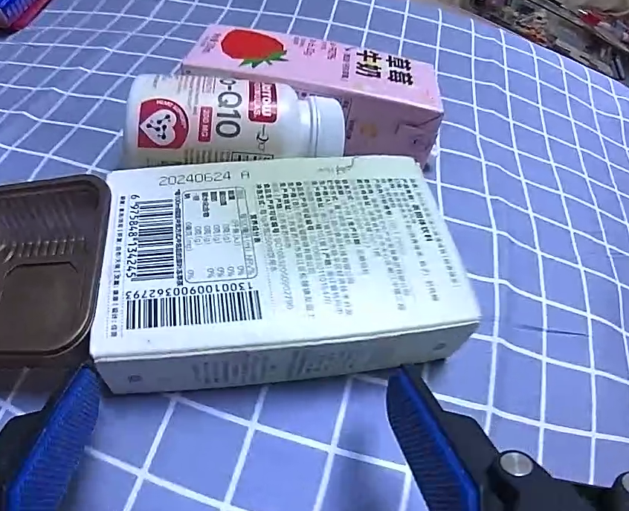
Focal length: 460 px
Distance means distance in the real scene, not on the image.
What is the Euclidean distance between the spot at (417, 119) and the spot at (619, 163)?
Roughly 0.178 m in a straight line.

What is the Euclidean distance between the spot at (117, 70) and the spot at (524, 283)?
Roughly 0.251 m in a straight line.

What is the Euclidean distance between the spot at (123, 379) and the spot at (482, 481)?
Roughly 0.099 m in a straight line.

Can you tell how far the spot at (524, 283) is from the camera?
Somewhere near 0.184 m.

which is deeper the spot at (123, 379) or the spot at (482, 481)
The more distant is the spot at (123, 379).

Does the spot at (417, 119) lie farther from the camera than the spot at (117, 70)?
no

